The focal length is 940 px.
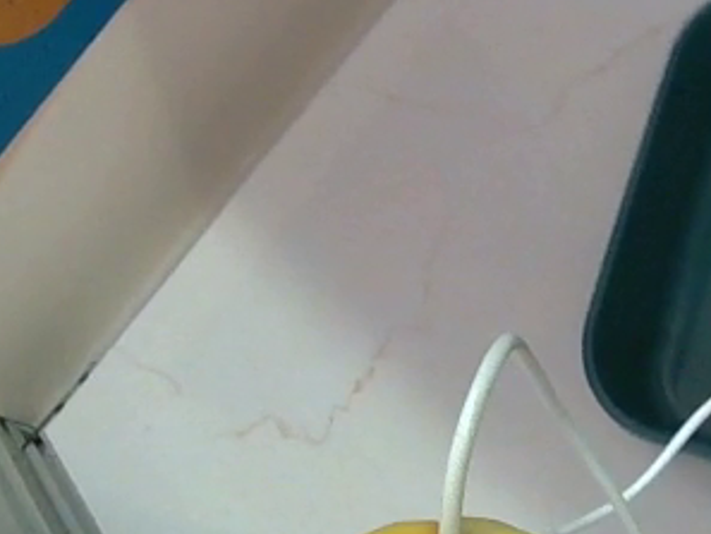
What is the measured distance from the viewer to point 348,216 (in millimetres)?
635

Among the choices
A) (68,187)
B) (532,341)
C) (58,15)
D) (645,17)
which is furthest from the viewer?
(68,187)

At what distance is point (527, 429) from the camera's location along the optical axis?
0.502 meters

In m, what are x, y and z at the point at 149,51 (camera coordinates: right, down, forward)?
(-0.145, -0.154, 0.678)

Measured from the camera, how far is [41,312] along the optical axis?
742mm

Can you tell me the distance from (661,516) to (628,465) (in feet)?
0.097

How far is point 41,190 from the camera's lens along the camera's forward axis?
2.251ft

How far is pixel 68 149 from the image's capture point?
0.683 meters

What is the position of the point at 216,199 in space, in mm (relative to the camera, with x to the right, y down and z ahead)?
(-110, -54, 767)

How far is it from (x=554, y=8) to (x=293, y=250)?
0.783 ft

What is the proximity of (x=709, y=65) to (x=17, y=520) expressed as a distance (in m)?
0.555

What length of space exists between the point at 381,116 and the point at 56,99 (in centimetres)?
22.2

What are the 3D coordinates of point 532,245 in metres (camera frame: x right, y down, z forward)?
(0.104, -0.013, 0.546)

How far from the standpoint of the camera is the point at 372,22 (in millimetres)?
712

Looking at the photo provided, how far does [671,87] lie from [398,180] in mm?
212

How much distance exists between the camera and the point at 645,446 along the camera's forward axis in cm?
46.3

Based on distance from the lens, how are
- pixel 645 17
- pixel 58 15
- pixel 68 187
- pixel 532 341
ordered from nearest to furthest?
pixel 532 341
pixel 645 17
pixel 58 15
pixel 68 187

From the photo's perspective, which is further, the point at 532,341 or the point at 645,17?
the point at 645,17

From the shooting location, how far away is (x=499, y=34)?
62.4 centimetres

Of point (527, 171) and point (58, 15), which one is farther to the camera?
point (58, 15)

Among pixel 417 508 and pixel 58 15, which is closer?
pixel 417 508

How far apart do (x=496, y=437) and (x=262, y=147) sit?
13.44 inches

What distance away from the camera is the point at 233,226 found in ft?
2.277
